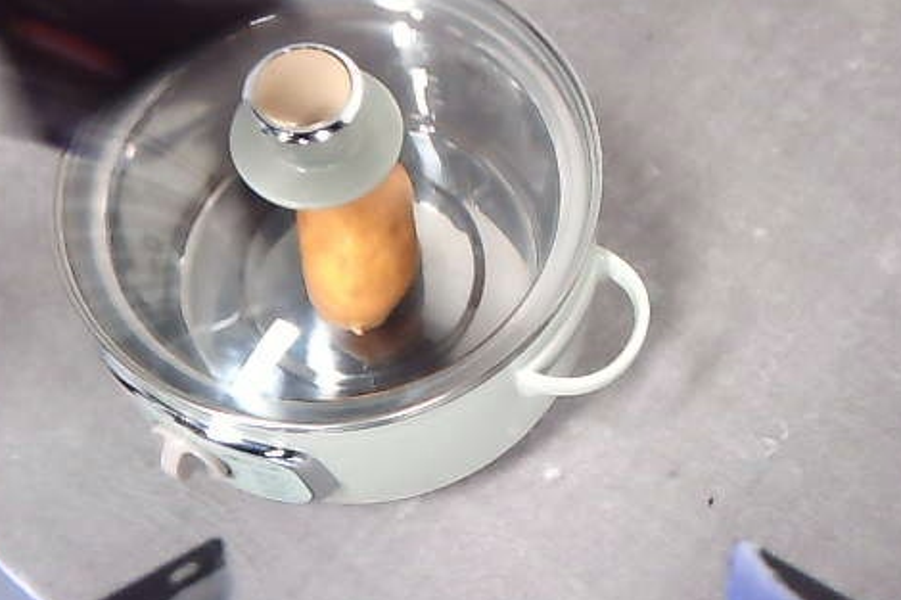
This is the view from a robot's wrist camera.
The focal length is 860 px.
- Choose whichever is farther from the gripper's fingertips, the orange-brown potato or the knob.
[a] the knob
[b] the orange-brown potato
- [b]
- Distance check: which is farther from the gripper's fingertips, the pot at 411,443 or the lid?
[a] the pot
[b] the lid
- [b]
